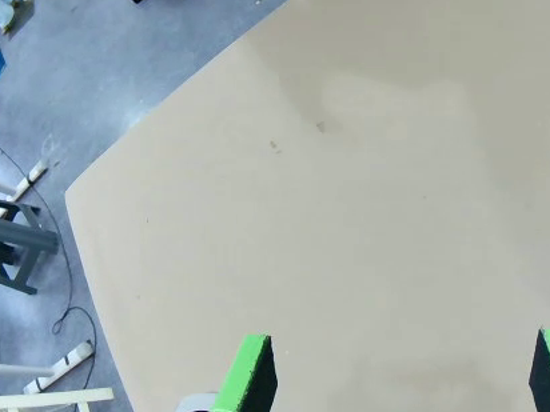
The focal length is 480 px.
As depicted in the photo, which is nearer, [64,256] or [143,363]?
[143,363]

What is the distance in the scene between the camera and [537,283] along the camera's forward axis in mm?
371

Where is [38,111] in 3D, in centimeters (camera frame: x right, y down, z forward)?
(-126.4, -48.5, 231.9)

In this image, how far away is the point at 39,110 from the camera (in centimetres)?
231.7

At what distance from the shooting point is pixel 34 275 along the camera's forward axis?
1.983m

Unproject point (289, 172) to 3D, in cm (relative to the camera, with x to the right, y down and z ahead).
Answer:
(1.5, -3.5, 51.3)

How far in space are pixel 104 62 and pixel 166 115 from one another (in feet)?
5.782

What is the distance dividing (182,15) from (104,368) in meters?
1.491

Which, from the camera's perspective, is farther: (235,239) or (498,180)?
(235,239)

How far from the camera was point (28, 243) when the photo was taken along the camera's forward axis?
6.057 ft

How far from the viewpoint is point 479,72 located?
43.9 cm

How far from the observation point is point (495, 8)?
44.6 cm

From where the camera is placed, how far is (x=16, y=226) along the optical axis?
1.819 meters

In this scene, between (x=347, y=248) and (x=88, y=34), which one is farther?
(x=88, y=34)

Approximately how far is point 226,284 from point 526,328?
0.307 metres

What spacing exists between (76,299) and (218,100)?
1.513m

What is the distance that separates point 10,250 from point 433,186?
6.690ft

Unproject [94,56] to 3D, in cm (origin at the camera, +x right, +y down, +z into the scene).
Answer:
(-90.9, -72.7, 220.7)

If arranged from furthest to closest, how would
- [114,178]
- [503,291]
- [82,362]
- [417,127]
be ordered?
[82,362]
[114,178]
[417,127]
[503,291]

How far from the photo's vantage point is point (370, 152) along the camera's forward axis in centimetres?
47.5

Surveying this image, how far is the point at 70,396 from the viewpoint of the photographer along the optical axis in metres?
1.494

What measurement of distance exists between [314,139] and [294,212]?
0.081m

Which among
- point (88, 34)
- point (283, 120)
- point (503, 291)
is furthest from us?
point (88, 34)
